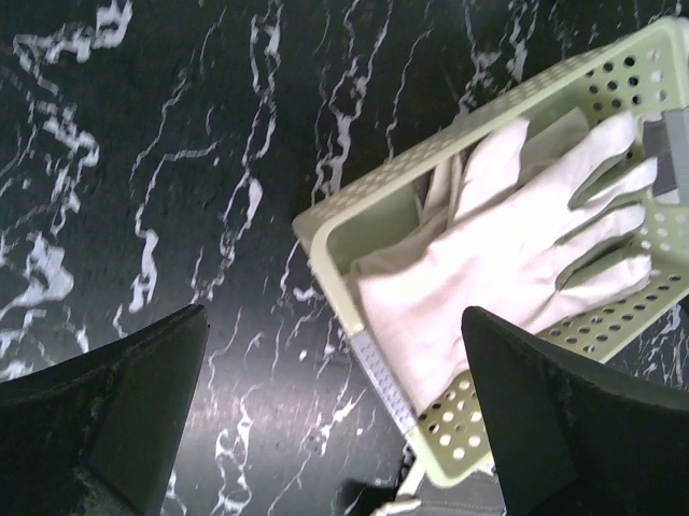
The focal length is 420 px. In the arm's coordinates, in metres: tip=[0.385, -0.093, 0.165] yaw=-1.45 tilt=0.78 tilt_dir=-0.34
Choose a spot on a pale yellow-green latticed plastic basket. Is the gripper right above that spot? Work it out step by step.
Pale yellow-green latticed plastic basket: at (637, 74)
Where the gripper would land: (246, 250)
Offset right in the picture ~ 0.271 m
Offset up in the picture ~ 0.124 m
Picture right, in the arm's axes = (cos(yaw), sin(yaw)) = (cos(-1.45), sin(-1.45)) = (0.121, -0.993)
Picture up, in the arm's axes = (-sin(yaw), cos(yaw)) = (0.993, 0.121)
Move = offset right * picture right + offset up * picture up = 0.271 * (0.121, -0.993) + 0.124 * (0.993, 0.121) = (0.156, -0.254) m
Goal = tip + move = (0.385, -0.093) + (0.156, -0.254) = (0.541, -0.347) m
Length of the move = sqrt(0.156**2 + (-0.254)**2) = 0.298 m
Lined up (within 0.02 m)? 0.298 >= 0.02, so no
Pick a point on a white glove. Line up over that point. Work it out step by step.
White glove: at (503, 260)
Where the gripper would land: (246, 250)
Offset right in the picture ~ 0.181 m
Offset up in the picture ~ -0.012 m
Picture right, in the arm's axes = (cos(yaw), sin(yaw)) = (cos(-1.45), sin(-1.45)) = (0.121, -0.993)
Picture up, in the arm's axes = (-sin(yaw), cos(yaw)) = (0.993, 0.121)
Move = offset right * picture right + offset up * picture up = 0.181 * (0.121, -0.993) + (-0.012) * (0.993, 0.121) = (0.010, -0.181) m
Goal = tip + move = (0.385, -0.093) + (0.010, -0.181) = (0.395, -0.274) m
Length of the move = sqrt(0.010**2 + (-0.181)**2) = 0.181 m
Lined up to begin with (within 0.02 m)? 0.181 >= 0.02, so no
